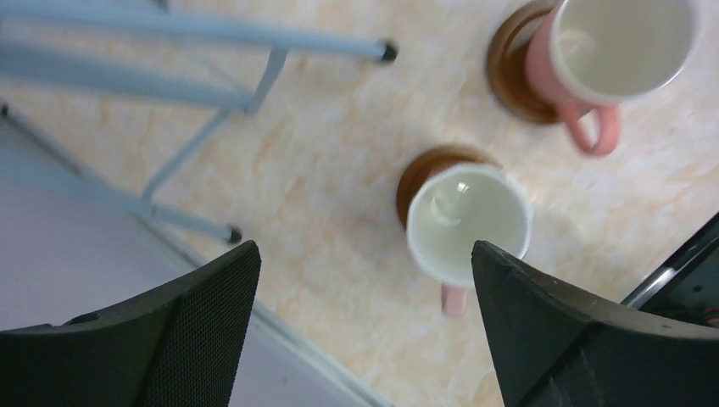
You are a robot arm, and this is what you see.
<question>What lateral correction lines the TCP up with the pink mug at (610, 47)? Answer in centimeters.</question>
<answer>right: 18.6</answer>
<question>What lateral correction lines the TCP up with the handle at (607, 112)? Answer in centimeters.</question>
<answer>right: 15.8</answer>
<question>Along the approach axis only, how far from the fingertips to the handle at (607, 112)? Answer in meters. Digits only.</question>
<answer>0.118</answer>
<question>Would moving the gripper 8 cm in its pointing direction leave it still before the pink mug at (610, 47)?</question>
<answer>yes</answer>
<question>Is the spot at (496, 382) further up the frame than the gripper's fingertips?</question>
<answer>no</answer>
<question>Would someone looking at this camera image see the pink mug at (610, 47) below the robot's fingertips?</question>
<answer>no</answer>
